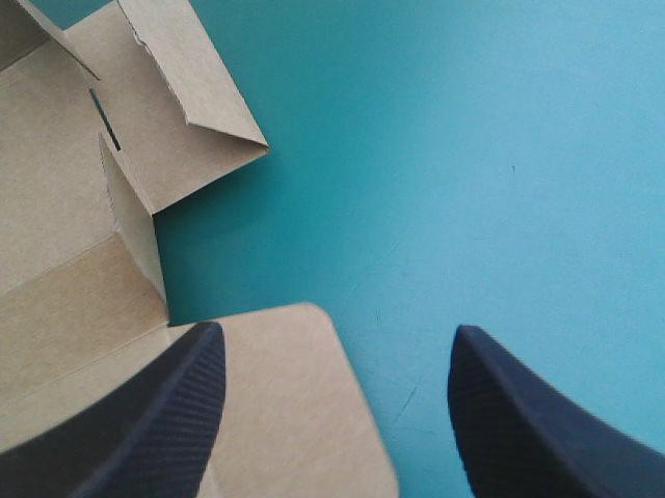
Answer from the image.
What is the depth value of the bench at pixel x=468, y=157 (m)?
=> 0.408 m
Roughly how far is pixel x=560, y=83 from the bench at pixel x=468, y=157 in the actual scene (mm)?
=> 103 mm
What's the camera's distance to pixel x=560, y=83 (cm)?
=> 42.6 cm
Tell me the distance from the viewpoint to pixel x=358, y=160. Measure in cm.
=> 42.0 cm
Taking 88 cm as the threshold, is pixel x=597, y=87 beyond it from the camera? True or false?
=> False
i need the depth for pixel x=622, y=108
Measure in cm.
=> 40.8 cm
